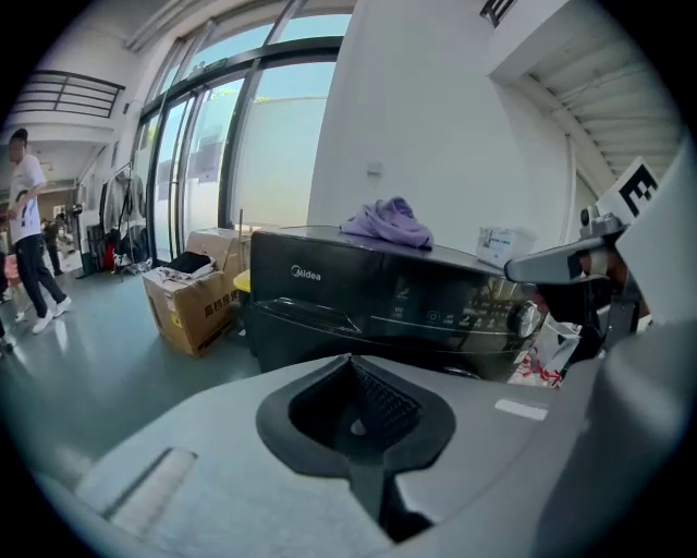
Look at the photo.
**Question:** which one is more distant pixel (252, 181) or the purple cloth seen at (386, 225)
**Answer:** The more distant is pixel (252, 181).

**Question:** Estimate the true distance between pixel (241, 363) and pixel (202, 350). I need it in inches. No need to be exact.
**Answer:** I get 11 in.

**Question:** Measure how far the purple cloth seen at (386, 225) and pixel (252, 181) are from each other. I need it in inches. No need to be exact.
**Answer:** ~59 in

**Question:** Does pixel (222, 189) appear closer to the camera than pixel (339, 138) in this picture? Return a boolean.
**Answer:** false

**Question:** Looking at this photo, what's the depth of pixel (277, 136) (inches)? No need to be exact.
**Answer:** About 43 in from the camera.

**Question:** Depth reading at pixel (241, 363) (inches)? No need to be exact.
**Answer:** Approximately 34 in.

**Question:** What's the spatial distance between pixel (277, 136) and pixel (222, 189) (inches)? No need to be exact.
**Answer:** About 27 in.

